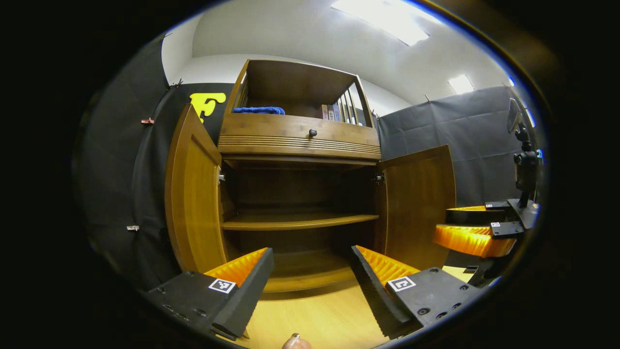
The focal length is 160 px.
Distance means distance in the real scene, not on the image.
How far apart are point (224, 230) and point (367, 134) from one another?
626 mm

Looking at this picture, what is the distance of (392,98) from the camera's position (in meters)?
1.963

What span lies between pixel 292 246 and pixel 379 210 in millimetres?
546

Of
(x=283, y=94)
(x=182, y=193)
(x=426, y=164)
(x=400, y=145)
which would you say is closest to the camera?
(x=182, y=193)

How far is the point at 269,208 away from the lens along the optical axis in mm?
764

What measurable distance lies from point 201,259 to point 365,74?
2.730 meters

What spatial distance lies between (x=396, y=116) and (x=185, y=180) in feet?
5.287

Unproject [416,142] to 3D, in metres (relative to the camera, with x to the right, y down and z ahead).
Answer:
(0.904, -0.326, 1.052)

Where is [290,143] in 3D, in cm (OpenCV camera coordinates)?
(-5.7, -11.4, 45.7)

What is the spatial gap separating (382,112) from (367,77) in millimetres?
801

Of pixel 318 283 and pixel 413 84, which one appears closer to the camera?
pixel 318 283

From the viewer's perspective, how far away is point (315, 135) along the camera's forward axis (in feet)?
1.555

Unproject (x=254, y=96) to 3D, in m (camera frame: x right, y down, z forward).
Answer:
(-0.338, -0.556, 0.794)

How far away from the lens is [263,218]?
1.753 ft

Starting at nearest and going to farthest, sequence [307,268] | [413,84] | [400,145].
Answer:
[307,268]
[400,145]
[413,84]

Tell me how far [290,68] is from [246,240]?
1.058m

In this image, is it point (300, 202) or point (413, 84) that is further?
point (413, 84)

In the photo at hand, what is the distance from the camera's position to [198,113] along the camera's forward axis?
0.726 metres

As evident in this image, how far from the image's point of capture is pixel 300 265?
646mm

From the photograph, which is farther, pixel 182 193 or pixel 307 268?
pixel 307 268

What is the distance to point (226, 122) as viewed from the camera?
0.410 m

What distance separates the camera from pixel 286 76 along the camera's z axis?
669 millimetres

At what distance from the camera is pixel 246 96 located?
0.701 metres
